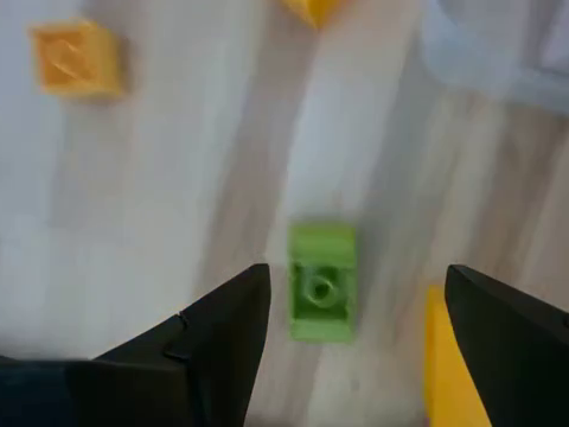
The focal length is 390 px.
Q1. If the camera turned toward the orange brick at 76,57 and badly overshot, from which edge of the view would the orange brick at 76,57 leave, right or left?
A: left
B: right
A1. B

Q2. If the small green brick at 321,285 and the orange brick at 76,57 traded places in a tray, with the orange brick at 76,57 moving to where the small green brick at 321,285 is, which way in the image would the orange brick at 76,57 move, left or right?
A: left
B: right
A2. B

